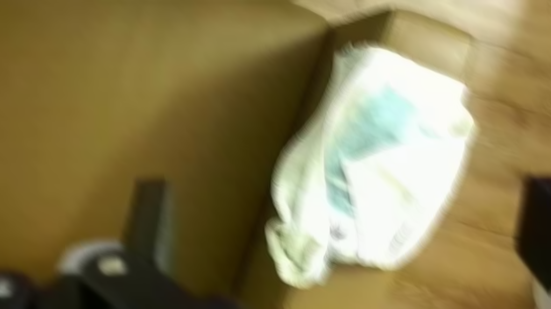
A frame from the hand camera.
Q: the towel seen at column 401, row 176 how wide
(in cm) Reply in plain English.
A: The physical width of the towel seen at column 401, row 176 comes out to 17.1 centimetres.
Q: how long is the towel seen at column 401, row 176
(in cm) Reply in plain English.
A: The span of the towel seen at column 401, row 176 along its longest direction is 25.7 centimetres.
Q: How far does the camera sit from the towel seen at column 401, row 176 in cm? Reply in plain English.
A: As far as I can tell, the towel seen at column 401, row 176 is 64.8 centimetres from the camera.
